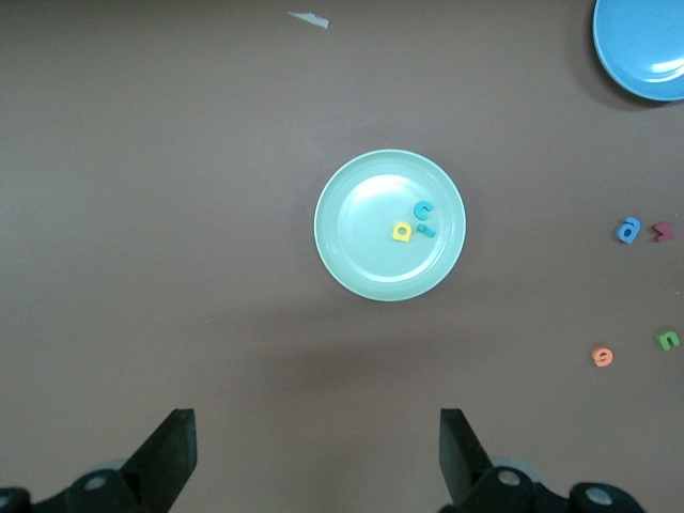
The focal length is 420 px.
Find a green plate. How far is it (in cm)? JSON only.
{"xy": [359, 197], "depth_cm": 55.2}
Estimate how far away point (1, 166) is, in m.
0.554
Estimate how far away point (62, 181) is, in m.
0.556
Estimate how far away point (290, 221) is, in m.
0.563
